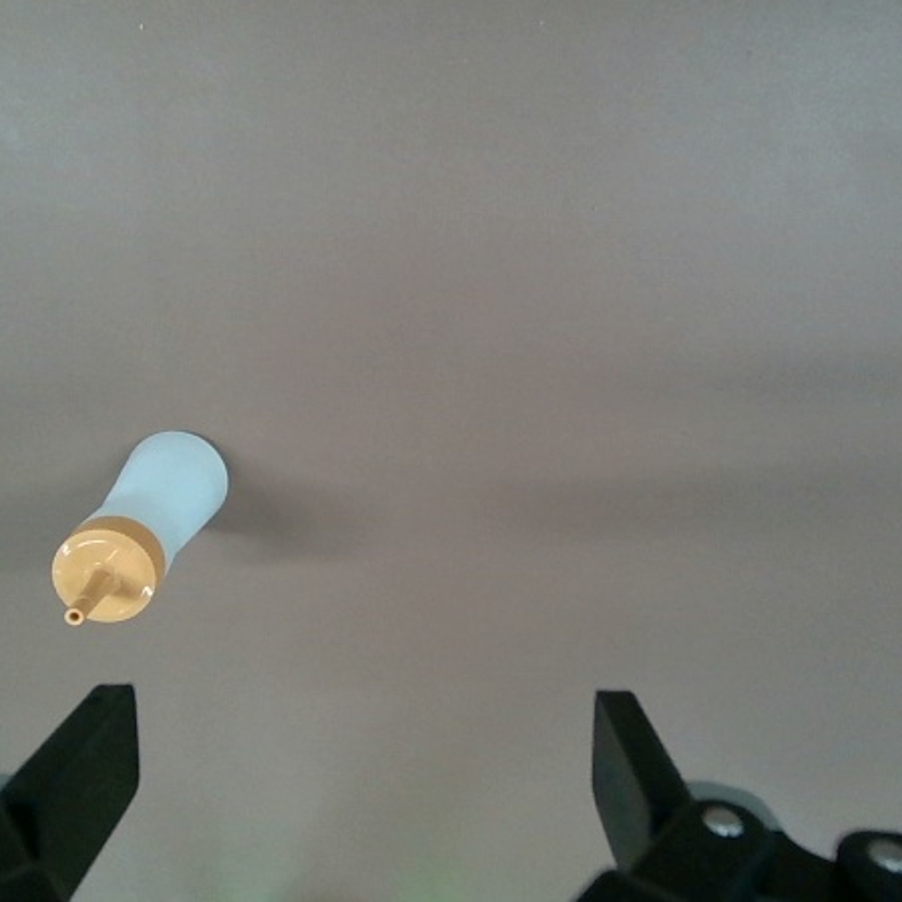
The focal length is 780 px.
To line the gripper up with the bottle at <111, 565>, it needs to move 14.5 centimetres left.
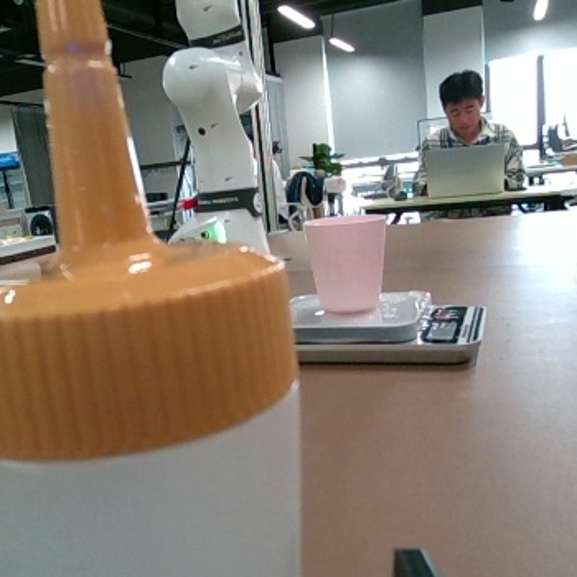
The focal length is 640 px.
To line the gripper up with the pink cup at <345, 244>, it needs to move 8.7 centimetres right.
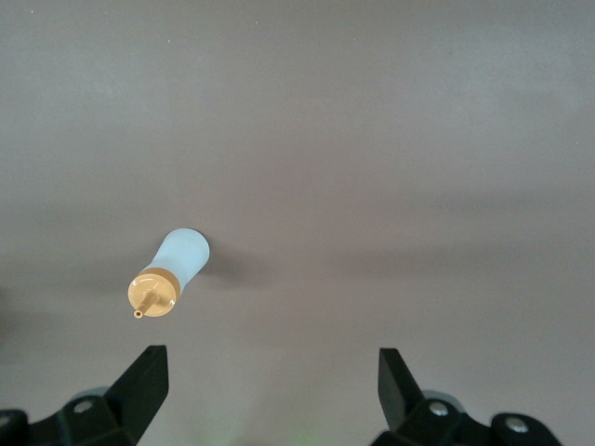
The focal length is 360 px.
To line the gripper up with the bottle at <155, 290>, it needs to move 14.5 centimetres left.
